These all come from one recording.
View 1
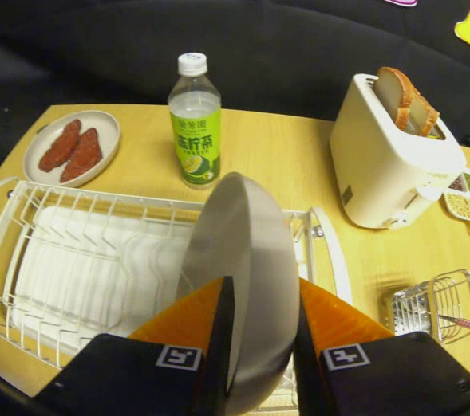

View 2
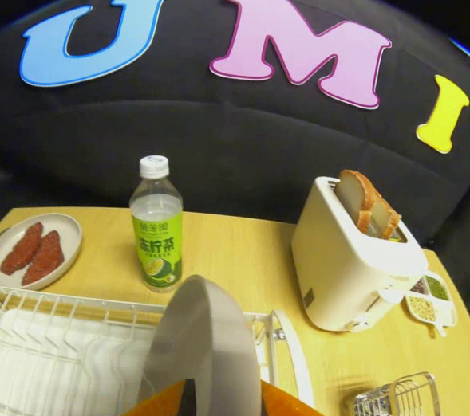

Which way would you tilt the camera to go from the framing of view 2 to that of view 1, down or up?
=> Down.
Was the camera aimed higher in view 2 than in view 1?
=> Yes.
